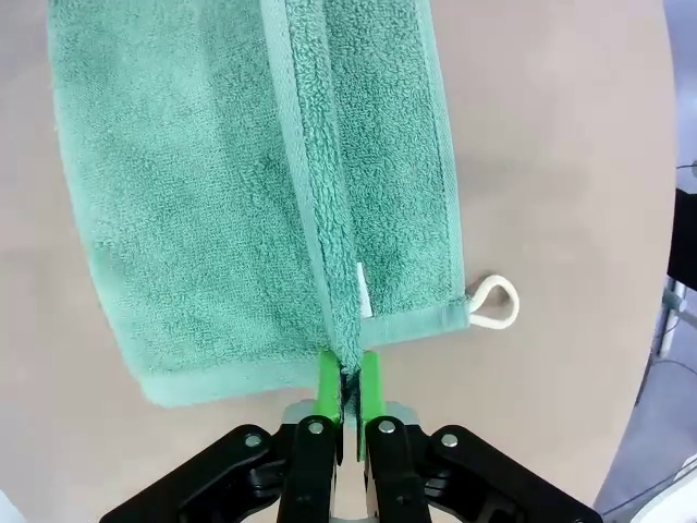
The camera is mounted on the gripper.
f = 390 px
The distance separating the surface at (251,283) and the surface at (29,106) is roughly 156 millimetres.
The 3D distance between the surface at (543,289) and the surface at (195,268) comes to 185 millimetres.
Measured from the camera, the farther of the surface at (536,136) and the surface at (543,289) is the surface at (543,289).
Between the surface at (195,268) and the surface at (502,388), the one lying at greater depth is the surface at (502,388).
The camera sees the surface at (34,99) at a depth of 141 millimetres.
